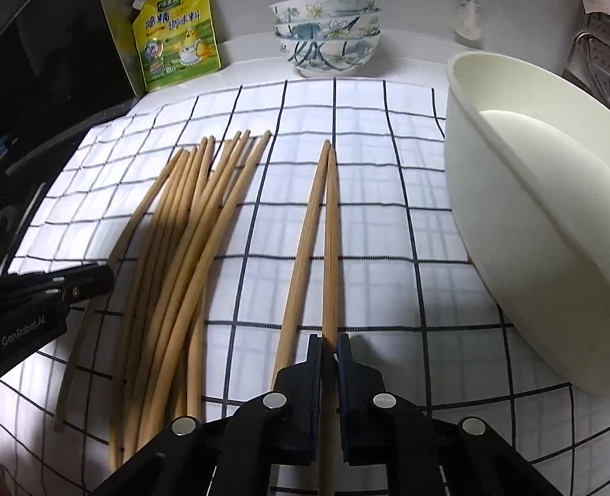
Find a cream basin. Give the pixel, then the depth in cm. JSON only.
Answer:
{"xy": [535, 250], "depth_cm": 7.9}

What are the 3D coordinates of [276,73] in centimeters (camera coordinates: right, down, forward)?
(-3.9, -22.4, 31.8)

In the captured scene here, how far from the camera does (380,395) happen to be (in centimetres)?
7.1

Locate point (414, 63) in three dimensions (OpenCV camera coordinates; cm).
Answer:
(14.8, -27.1, 32.8)

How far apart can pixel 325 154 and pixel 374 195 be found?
52 mm

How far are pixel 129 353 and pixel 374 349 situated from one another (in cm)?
13.1

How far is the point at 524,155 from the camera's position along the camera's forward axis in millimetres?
165

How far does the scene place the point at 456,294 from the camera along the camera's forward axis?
0.448ft

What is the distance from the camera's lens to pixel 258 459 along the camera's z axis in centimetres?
5.0

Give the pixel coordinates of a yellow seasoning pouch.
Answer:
(176, 39)

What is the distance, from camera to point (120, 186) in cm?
21.8

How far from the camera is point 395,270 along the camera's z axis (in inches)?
5.82

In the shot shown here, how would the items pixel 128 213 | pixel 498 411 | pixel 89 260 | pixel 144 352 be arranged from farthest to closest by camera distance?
pixel 128 213, pixel 89 260, pixel 144 352, pixel 498 411

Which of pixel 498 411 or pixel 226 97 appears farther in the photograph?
pixel 226 97

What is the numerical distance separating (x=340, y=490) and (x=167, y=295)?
132 mm

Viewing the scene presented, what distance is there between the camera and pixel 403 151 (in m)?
0.203

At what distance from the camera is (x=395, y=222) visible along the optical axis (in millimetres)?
165

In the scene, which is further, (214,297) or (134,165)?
(134,165)

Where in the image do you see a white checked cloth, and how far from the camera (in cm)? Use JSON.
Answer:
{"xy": [372, 193], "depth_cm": 18.0}

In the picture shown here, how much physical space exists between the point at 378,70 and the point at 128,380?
1.297 feet
